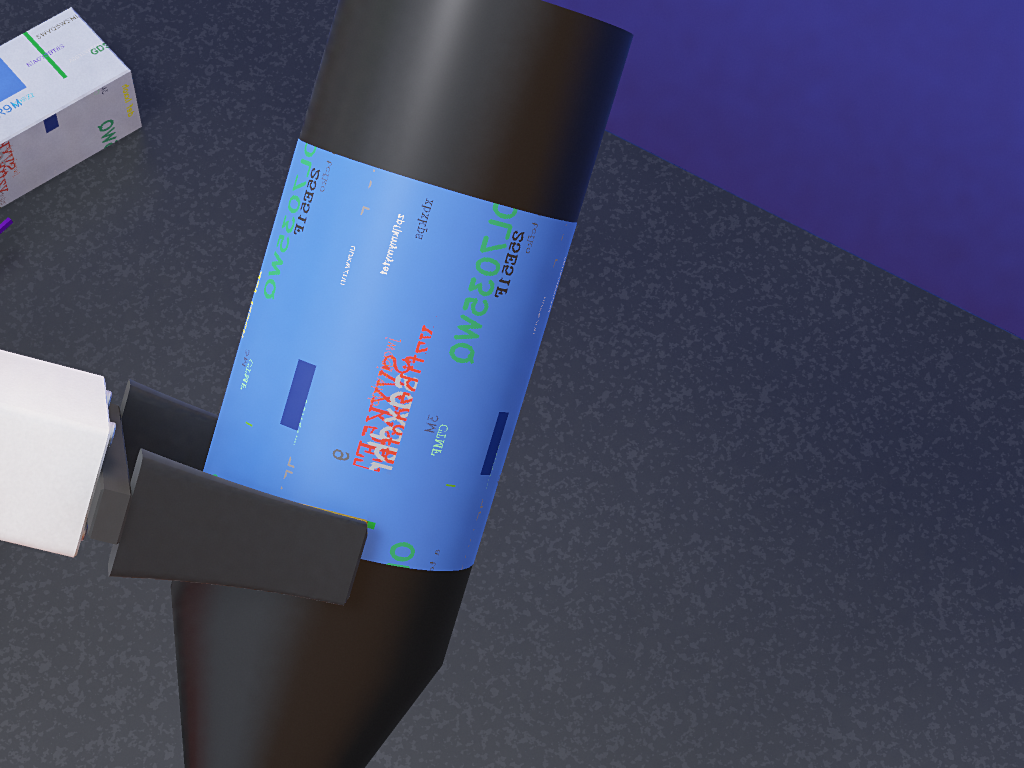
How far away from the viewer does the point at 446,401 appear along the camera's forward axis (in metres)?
0.435

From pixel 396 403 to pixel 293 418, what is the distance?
0.021 metres

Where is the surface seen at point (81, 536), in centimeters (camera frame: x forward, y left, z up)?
(42.4, 8.3, -2.9)

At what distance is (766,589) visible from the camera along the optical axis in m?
0.804

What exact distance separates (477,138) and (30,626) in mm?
424

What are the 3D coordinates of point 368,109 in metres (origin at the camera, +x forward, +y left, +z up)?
(0.429, 0.028, 0.054)

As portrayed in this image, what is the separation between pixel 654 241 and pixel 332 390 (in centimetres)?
47.1

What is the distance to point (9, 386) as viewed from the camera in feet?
1.428

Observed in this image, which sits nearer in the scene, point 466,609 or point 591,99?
point 591,99

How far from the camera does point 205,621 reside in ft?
1.458

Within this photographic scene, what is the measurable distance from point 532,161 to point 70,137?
49.9 cm

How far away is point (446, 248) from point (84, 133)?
50.0 centimetres

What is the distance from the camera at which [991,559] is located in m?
0.812

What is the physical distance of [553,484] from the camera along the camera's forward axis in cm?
82.7

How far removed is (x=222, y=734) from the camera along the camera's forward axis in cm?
45.1

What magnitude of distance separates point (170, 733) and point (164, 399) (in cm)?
31.0

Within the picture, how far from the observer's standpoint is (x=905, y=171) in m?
1.037

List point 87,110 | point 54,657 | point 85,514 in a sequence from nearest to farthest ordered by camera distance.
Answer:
point 85,514 < point 54,657 < point 87,110

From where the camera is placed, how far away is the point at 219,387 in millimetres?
848

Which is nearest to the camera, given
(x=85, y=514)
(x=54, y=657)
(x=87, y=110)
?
(x=85, y=514)

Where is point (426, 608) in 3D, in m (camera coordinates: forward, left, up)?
(0.447, 0.017, -0.046)
